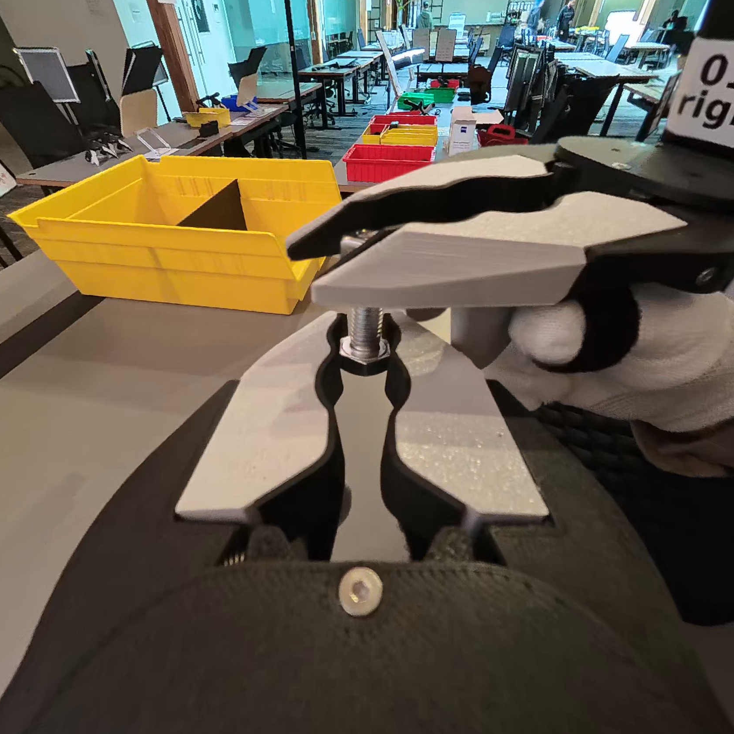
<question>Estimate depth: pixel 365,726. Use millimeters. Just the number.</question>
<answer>41</answer>
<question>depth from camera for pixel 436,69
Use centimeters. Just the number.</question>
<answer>440.6</answer>
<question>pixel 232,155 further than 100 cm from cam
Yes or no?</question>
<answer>Yes.</answer>
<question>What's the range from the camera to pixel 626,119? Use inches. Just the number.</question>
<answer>174.9</answer>
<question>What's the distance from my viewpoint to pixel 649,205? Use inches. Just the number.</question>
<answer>4.3</answer>
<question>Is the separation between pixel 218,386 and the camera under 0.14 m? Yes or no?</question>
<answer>No.</answer>
